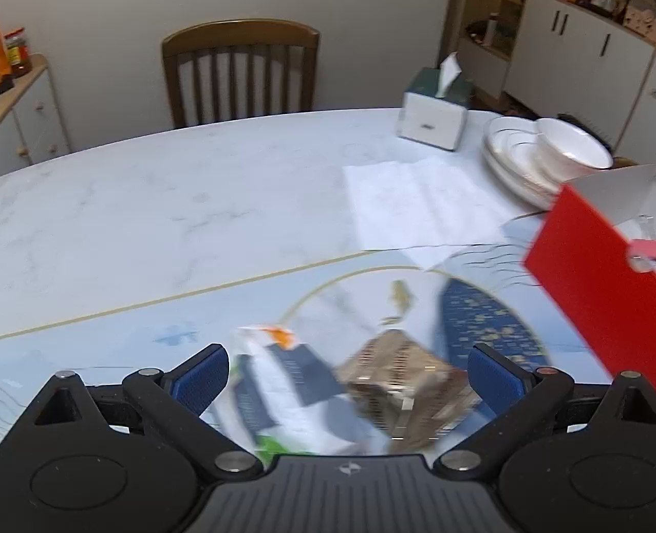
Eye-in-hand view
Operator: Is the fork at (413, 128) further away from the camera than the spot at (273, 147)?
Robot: not visible
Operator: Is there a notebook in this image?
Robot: no
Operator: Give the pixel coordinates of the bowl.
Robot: (548, 155)
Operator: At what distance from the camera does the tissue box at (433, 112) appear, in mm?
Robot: 482 mm
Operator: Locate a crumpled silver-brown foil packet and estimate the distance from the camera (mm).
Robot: (399, 376), 232 mm
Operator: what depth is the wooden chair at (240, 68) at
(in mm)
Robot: 1035 mm
